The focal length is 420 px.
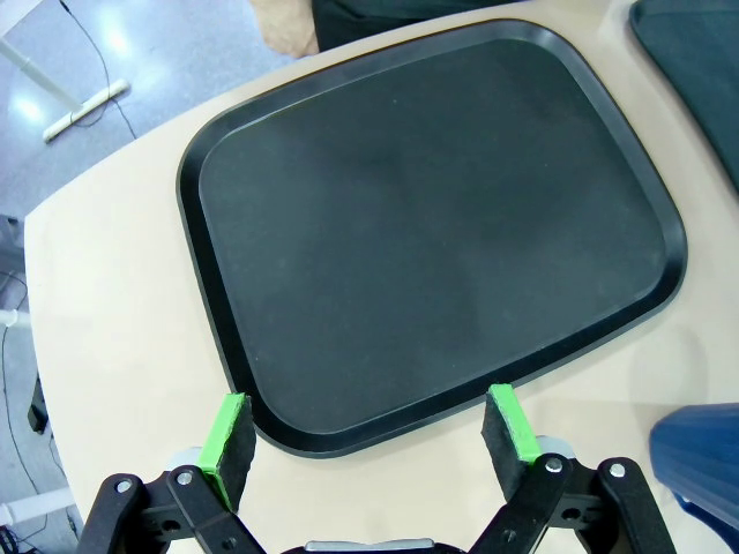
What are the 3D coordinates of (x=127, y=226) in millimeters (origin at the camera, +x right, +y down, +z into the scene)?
(-197, -48, 300)

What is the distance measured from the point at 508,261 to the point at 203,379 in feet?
0.737

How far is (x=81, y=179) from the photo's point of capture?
0.316m

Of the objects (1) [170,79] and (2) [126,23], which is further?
(2) [126,23]

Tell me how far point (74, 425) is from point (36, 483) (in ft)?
4.911

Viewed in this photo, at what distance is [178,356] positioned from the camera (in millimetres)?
278

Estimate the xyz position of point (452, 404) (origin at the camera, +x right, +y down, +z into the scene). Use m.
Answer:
(0.051, 0.072, 0.243)

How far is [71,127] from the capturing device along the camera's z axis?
4.545 ft

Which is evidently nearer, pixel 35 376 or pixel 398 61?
pixel 398 61

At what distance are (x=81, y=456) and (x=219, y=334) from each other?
0.595 ft

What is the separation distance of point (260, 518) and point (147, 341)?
0.154 metres

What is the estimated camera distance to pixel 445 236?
0.895 ft

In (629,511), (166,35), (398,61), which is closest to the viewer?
(629,511)

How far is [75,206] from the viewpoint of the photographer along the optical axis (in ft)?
1.020

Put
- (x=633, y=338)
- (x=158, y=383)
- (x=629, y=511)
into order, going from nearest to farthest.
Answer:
1. (x=629, y=511)
2. (x=633, y=338)
3. (x=158, y=383)

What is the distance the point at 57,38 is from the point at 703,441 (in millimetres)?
2774

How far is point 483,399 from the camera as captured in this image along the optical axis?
0.789 ft

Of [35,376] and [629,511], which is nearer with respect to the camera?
[629,511]

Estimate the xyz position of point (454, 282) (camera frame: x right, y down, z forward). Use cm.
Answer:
(5.6, -0.2, 26.7)

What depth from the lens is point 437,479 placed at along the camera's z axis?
0.250 metres

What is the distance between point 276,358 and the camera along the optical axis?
0.268 meters

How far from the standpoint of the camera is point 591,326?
253 millimetres

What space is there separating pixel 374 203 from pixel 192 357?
0.168m
